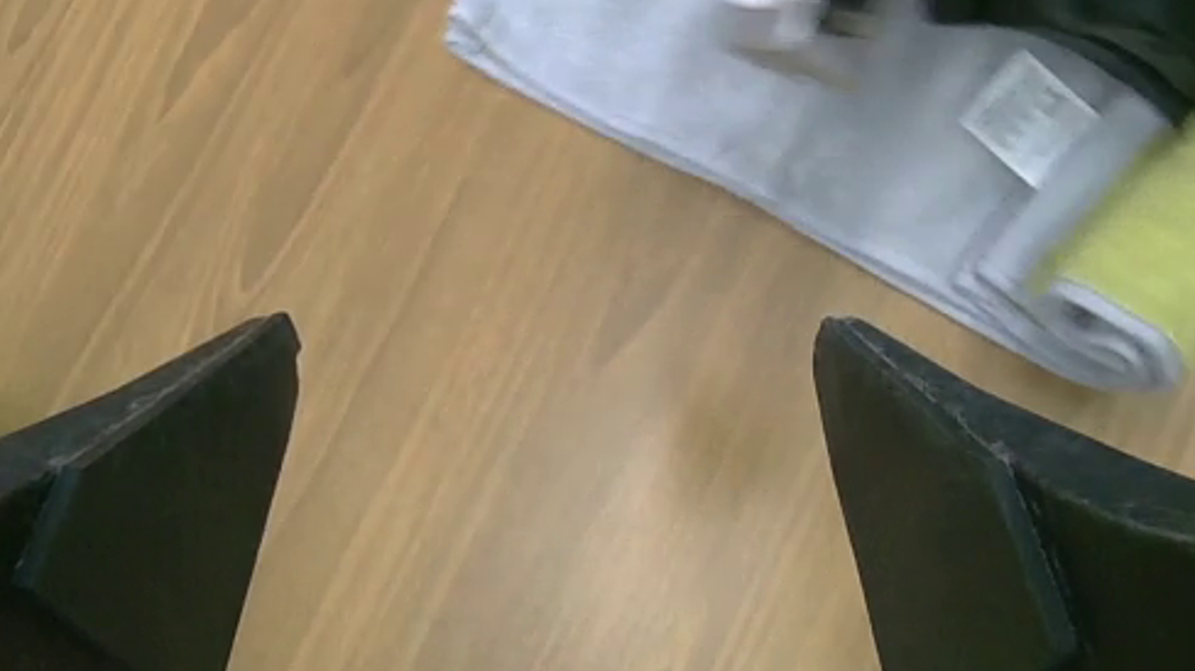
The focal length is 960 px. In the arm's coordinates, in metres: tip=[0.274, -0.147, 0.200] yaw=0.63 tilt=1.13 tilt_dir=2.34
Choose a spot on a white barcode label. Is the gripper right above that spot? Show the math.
White barcode label: pixel (1029, 116)
Going straight down, the gripper lands at: (739, 389)
Error right in the picture: about 0.100 m
Error up in the picture: about 0.086 m
Picture right, in the arm's axes = (cos(yaw), sin(yaw)) = (cos(0.63), sin(0.63)) = (0.808, 0.589)
Picture up, in the arm's axes = (-sin(yaw), cos(yaw)) = (-0.589, 0.808)
Move = error right * picture right + error up * picture up = 0.100 * (0.808, 0.589) + 0.086 * (-0.589, 0.808) = (0.030, 0.128) m
Target = tip + move = (0.274, -0.147) + (0.030, 0.128) = (0.304, -0.019) m
Length of the move = sqrt(0.030^2 + 0.128^2) = 0.131 m
Lined up (within 0.02 m)? 0.131 >= 0.02, so no
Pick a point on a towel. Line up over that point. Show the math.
Towel: pixel (973, 165)
Going straight down, the gripper lands at: (739, 389)
Error right in the picture: about 0.081 m
Error up in the picture: about 0.071 m
Picture right, in the arm's axes = (cos(yaw), sin(yaw)) = (cos(0.63), sin(0.63)) = (0.808, 0.589)
Picture up, in the arm's axes = (-sin(yaw), cos(yaw)) = (-0.589, 0.808)
Move = error right * picture right + error up * picture up = 0.081 * (0.808, 0.589) + 0.071 * (-0.589, 0.808) = (0.024, 0.105) m
Target = tip + move = (0.274, -0.147) + (0.024, 0.105) = (0.298, -0.042) m
Length of the move = sqrt(0.024^2 + 0.105^2) = 0.108 m
Lined up already (within 0.02 m)? 0.108 >= 0.02, so no
